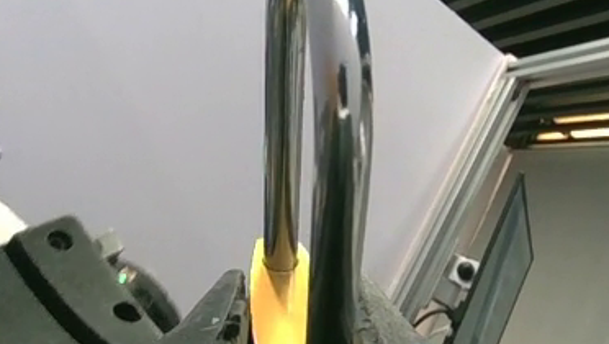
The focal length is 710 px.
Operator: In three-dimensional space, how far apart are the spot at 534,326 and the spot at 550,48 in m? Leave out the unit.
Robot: 1.40
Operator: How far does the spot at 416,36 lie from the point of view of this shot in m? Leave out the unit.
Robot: 0.93
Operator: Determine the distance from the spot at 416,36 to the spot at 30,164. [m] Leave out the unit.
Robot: 0.50
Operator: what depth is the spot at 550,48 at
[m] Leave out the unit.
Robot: 3.39
